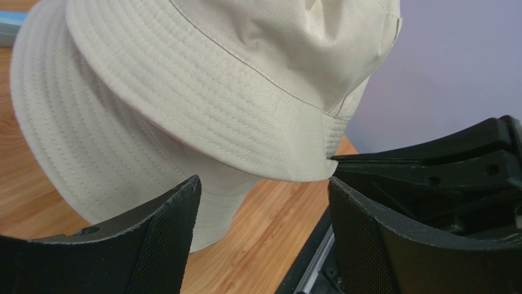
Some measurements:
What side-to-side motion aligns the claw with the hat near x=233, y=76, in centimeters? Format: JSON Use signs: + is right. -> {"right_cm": -1.7}
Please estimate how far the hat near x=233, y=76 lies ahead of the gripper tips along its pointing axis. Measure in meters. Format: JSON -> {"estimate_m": 0.041}
